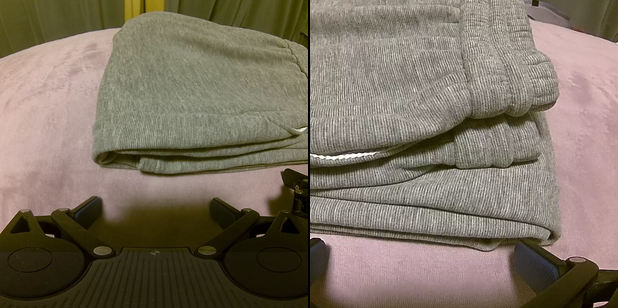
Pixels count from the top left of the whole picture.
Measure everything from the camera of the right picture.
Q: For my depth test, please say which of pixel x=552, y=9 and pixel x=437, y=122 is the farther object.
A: pixel x=552, y=9
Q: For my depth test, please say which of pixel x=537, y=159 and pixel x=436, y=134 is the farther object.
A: pixel x=537, y=159
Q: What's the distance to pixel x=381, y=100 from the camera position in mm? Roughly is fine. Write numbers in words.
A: one hundred forty-five millimetres
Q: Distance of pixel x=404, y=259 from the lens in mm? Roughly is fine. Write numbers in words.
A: one hundred thirty-eight millimetres
